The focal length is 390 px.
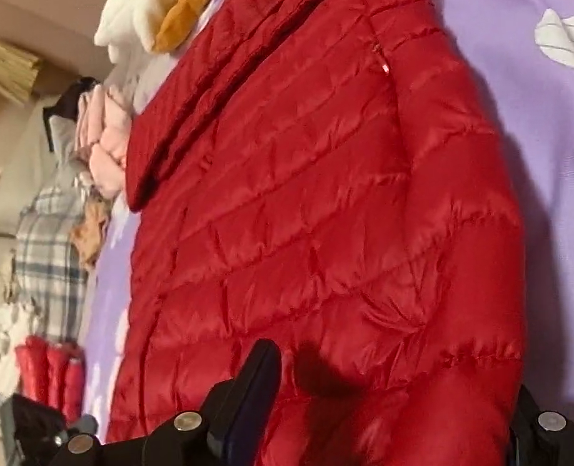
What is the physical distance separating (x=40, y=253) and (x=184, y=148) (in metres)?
0.935

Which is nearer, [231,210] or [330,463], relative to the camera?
[330,463]

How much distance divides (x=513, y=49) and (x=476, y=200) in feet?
0.284

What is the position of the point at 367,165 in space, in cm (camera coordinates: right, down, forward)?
(2.9, -2.5, 13.8)

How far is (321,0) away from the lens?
0.723 feet

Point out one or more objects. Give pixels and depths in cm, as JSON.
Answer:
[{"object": "jacket", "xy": [319, 207], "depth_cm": 15.4}]

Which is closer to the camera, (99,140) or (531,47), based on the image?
(531,47)

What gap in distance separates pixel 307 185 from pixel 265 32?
0.151 meters

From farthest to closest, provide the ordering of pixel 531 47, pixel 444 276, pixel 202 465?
pixel 531 47 → pixel 444 276 → pixel 202 465

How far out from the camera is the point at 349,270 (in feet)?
0.418

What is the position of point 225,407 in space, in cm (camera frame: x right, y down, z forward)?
(-1.6, 4.1, 8.6)

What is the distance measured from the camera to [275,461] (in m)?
0.111

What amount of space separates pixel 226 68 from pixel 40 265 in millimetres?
998

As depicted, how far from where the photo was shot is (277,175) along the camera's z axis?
191mm

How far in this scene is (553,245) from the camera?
0.096 metres

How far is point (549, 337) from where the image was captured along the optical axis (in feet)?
0.294

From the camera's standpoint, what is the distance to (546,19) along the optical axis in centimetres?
11.7

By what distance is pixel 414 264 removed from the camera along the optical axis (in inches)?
4.19
